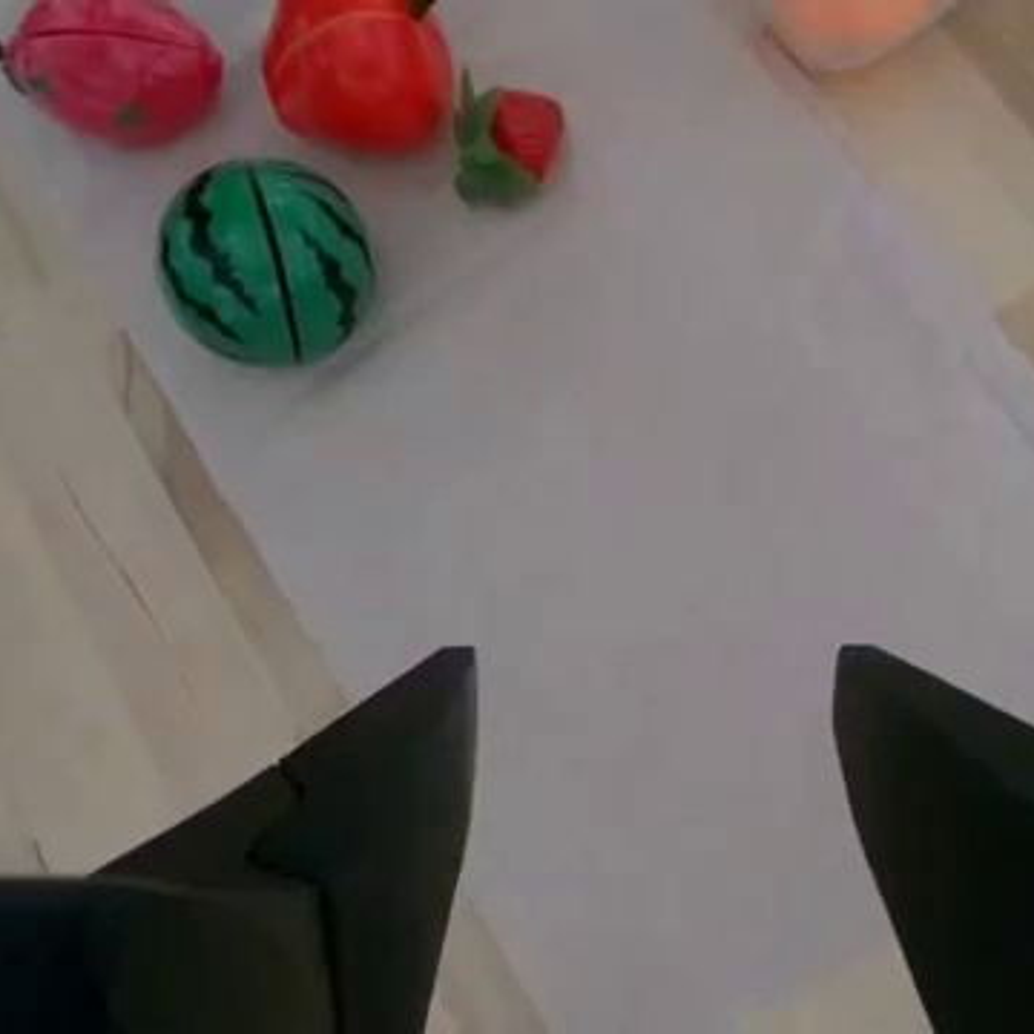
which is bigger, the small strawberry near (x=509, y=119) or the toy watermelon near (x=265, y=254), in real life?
toy watermelon

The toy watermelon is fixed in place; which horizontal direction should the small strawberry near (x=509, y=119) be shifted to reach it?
left

